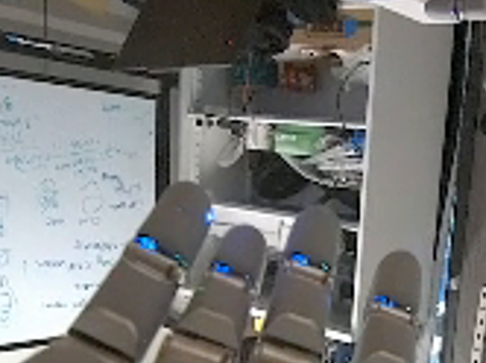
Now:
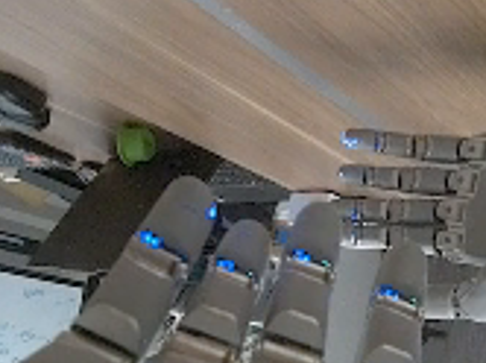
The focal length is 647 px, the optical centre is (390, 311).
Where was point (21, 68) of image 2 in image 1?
out of view
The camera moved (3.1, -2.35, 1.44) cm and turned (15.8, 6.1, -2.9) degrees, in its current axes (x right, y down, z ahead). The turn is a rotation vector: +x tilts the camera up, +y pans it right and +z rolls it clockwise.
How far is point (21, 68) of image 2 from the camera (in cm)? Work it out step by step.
Same point in image 1: out of view, so can't triangulate
Estimated depth ≈ 72.3 cm
